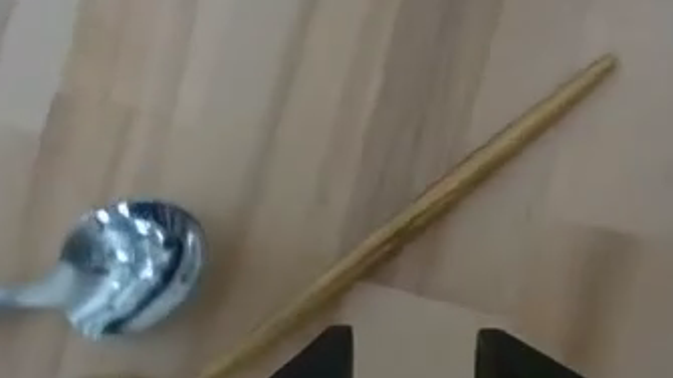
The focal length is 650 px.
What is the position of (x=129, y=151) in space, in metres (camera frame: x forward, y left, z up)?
(0.175, 0.054, 0.009)

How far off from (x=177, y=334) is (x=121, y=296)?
17 millimetres

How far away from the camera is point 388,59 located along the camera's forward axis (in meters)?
0.17

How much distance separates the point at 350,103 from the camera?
0.17 meters

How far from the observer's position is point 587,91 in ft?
0.50

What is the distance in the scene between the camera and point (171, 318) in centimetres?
16.4

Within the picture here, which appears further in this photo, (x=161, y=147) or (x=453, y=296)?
(x=161, y=147)

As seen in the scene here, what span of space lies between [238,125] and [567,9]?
0.281ft

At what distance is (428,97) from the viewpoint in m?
0.16

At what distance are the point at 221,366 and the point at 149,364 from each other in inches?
0.77

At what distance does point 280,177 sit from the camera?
165 mm

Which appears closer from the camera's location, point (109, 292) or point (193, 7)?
point (109, 292)

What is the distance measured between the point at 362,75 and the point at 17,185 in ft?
0.32

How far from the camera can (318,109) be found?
16.6 centimetres

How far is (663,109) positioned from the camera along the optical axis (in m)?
0.15

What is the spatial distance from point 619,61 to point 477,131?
1.44 inches

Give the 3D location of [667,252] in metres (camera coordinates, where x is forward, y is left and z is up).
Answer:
(0.142, -0.074, -0.014)

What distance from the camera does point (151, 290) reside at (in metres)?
0.15

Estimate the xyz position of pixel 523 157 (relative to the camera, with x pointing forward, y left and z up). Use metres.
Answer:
(0.153, -0.044, 0.007)

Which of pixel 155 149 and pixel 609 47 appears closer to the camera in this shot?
pixel 609 47
